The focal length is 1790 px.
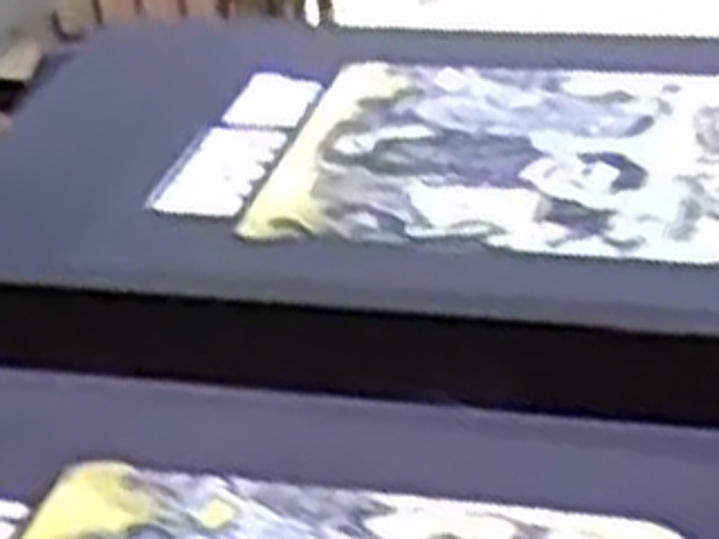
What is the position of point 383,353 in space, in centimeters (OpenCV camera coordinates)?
(1.5, 5.3, 112.1)

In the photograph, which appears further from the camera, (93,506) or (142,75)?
(142,75)

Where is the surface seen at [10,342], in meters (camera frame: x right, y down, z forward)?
(-0.227, 0.047, 1.171)

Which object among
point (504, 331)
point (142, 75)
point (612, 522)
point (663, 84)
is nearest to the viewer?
point (612, 522)

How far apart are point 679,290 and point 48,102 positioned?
585 mm

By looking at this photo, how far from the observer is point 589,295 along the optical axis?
106.3 cm

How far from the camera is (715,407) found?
108.6cm

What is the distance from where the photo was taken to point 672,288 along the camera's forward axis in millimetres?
1041

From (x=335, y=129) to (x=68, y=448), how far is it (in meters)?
0.377

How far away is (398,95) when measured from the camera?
1.275 metres

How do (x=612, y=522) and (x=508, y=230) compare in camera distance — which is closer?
(x=612, y=522)

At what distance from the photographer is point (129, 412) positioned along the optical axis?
3.081 feet

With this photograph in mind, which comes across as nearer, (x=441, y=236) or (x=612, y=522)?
(x=612, y=522)

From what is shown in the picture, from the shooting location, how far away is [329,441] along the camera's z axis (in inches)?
35.91

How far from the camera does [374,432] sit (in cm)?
92.2

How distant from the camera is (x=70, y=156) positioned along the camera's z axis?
1.416 m

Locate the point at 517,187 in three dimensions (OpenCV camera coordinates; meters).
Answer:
(0.101, -0.052, 1.138)

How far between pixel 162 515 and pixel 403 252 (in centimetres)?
27.8

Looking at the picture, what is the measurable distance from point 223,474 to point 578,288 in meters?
0.276

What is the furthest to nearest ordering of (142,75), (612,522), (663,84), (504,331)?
(142,75)
(663,84)
(504,331)
(612,522)

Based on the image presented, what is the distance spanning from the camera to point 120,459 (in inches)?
36.42

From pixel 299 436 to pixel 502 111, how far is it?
1.323ft

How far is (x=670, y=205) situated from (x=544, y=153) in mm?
101
